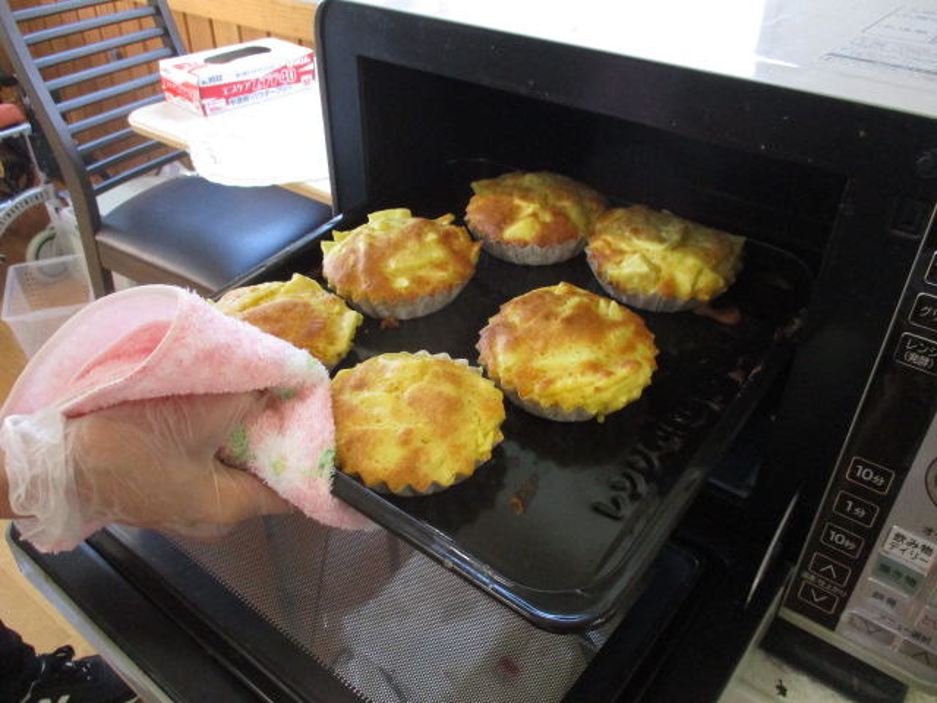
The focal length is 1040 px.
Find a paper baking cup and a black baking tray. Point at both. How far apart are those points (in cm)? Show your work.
Paper baking cup: pixel (432, 485), depth ≈ 62.2 cm
Black baking tray: pixel (576, 473), depth ≈ 63.9 cm
Gap in the image plane ≈ 8.7 cm
Depth gap = 63.9 - 62.2 = 1.7 cm
Total distance = sqrt(gap in the image plane^2 + depth gap^2) = sqrt(8.7^2 + 1.7^2) = 8.9 cm
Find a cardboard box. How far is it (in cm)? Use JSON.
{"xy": [237, 75], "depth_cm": 123.1}
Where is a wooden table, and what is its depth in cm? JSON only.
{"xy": [236, 119], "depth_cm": 122.2}
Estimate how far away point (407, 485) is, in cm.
62.0
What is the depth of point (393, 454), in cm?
62.1
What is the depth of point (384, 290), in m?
0.729
